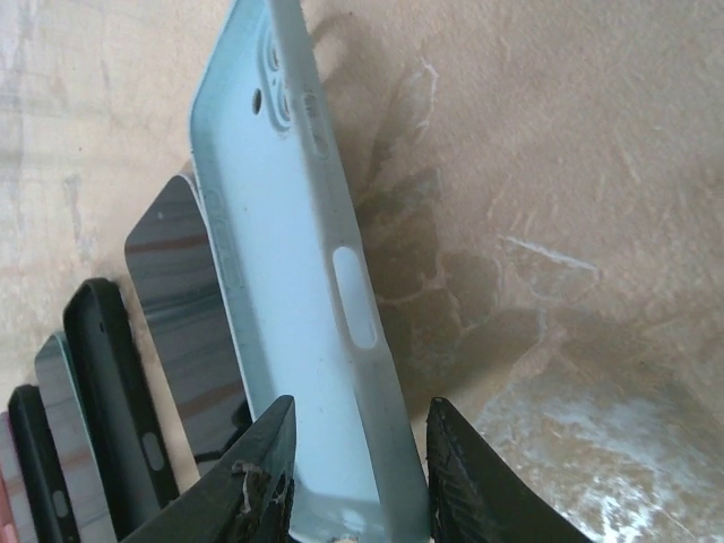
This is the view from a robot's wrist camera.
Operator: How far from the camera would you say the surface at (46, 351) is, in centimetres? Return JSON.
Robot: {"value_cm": 30}
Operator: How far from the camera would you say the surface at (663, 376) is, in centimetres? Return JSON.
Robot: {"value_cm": 9}
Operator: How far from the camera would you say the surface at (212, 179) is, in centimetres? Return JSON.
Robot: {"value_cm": 16}
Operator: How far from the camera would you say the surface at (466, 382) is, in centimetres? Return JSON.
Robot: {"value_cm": 11}
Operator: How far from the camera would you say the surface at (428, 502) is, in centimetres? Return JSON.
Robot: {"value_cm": 8}
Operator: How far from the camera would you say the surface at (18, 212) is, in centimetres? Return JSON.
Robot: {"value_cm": 34}
